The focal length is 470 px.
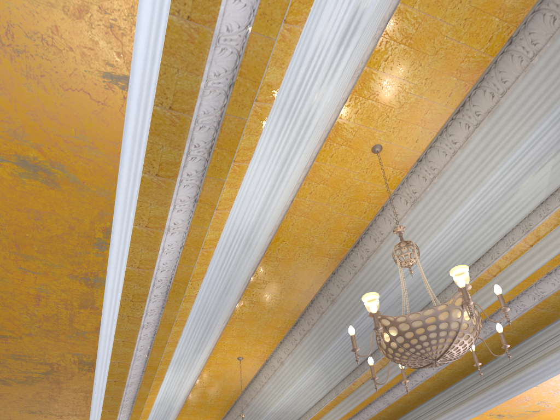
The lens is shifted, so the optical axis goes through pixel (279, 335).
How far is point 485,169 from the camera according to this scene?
3791mm

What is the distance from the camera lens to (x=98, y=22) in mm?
1488

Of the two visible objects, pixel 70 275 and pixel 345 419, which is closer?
pixel 70 275

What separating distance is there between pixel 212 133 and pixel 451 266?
9.65ft

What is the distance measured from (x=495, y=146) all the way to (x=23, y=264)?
345cm

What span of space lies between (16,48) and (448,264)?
4.02 metres

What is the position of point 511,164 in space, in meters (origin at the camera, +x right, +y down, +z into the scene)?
(1.82, -1.35, 3.70)

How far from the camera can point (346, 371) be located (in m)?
6.44

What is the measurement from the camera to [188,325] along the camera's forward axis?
5216 millimetres

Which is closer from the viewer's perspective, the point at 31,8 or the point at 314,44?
the point at 31,8

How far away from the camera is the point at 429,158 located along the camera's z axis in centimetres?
410

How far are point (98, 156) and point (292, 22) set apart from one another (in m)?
1.23

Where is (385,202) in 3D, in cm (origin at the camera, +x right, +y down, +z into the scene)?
(104, -131, 461)

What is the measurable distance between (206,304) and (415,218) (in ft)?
7.50

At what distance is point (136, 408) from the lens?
19.4 feet

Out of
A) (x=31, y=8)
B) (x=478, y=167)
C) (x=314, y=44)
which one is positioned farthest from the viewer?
(x=478, y=167)

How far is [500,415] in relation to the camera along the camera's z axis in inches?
208

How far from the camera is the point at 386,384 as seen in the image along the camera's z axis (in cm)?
592

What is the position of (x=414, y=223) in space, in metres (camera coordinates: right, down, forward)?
(1.28, -1.07, 4.46)

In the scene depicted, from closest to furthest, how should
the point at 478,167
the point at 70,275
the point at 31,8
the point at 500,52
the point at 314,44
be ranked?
the point at 31,8, the point at 70,275, the point at 314,44, the point at 500,52, the point at 478,167

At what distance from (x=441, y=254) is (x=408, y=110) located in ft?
4.67

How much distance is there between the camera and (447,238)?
4412 mm

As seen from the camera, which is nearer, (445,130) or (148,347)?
(445,130)
